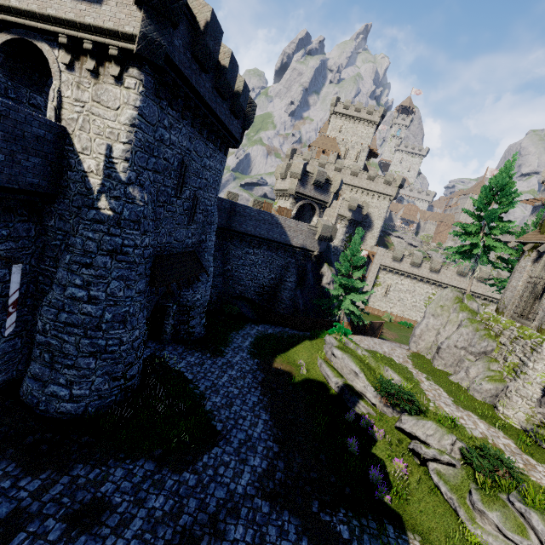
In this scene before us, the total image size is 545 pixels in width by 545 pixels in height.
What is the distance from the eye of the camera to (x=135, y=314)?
11867mm

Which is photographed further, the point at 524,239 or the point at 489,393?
the point at 524,239

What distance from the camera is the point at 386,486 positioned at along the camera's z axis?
39.2 feet

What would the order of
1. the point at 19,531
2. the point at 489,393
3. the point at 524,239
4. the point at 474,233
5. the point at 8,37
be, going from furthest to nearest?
1. the point at 474,233
2. the point at 524,239
3. the point at 489,393
4. the point at 8,37
5. the point at 19,531

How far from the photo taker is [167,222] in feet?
46.2

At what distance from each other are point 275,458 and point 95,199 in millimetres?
12984

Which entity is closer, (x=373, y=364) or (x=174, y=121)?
(x=174, y=121)

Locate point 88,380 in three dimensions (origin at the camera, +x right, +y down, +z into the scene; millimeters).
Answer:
(-7503, 4404, 11141)

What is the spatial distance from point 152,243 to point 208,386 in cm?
833

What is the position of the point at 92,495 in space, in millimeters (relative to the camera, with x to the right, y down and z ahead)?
(-5690, 7035, 8609)

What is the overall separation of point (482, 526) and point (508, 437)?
20.4 feet

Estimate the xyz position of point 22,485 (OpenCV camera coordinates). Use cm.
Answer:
(-765, 653, 834)

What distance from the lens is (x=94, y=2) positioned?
9133 mm

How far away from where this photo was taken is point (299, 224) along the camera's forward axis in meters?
28.5

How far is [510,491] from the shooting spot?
1025cm

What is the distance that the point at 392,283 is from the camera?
45.2 meters

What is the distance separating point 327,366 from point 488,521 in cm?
1014

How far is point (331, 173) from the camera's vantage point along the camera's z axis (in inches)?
1950

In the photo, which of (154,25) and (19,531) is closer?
(19,531)

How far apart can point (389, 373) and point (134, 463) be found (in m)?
14.6

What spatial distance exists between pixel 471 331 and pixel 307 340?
486 inches

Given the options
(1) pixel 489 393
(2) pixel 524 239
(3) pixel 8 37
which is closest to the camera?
(3) pixel 8 37

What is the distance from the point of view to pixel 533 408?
1495cm
